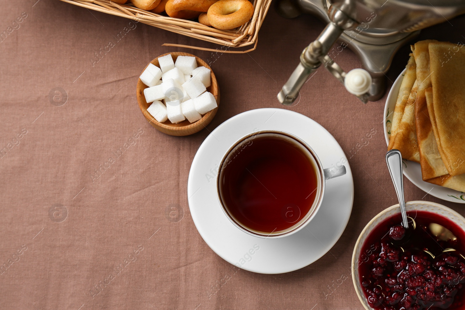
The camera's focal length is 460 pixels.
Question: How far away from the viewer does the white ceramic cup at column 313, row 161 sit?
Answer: Somewhere near 375 millimetres.

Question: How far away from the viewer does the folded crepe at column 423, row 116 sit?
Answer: Somewhere near 398 millimetres.

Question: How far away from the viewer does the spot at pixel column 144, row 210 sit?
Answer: Somewhere near 454 millimetres.

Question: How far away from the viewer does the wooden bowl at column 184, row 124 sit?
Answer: Somewhere near 437 millimetres.

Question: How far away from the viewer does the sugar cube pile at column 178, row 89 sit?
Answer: Somewhere near 431 millimetres.

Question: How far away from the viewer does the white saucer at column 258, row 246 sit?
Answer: Somewhere near 410 millimetres.

